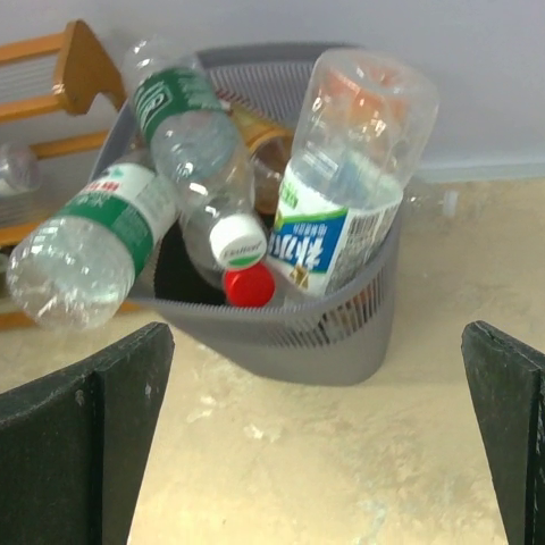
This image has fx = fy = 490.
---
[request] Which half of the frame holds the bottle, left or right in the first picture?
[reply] Left
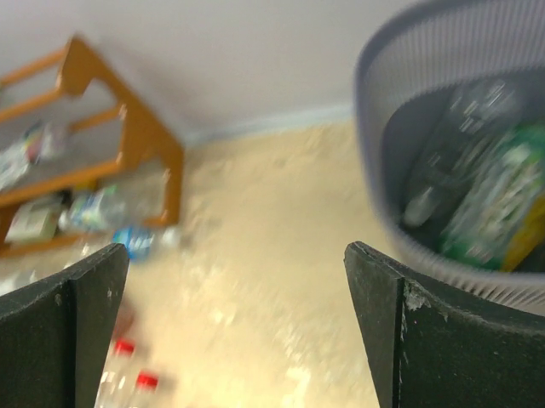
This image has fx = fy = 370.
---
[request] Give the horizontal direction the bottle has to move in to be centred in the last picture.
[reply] Left
